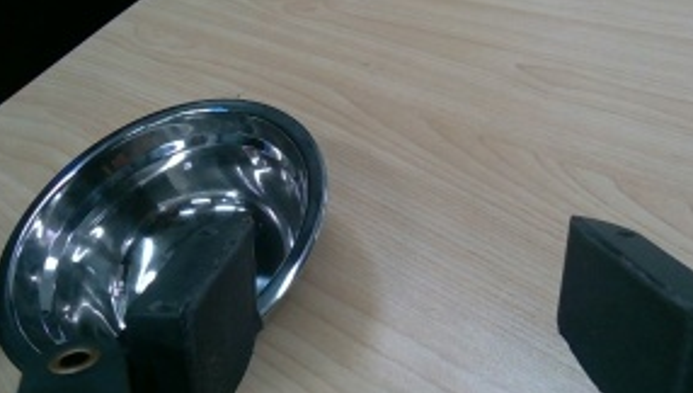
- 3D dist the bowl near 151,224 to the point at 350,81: 13.6 cm
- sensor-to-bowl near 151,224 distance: 24.8 cm
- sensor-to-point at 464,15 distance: 32.1 cm
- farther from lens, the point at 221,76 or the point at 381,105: the point at 221,76
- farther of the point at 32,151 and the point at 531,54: the point at 32,151
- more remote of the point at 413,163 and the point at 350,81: the point at 350,81
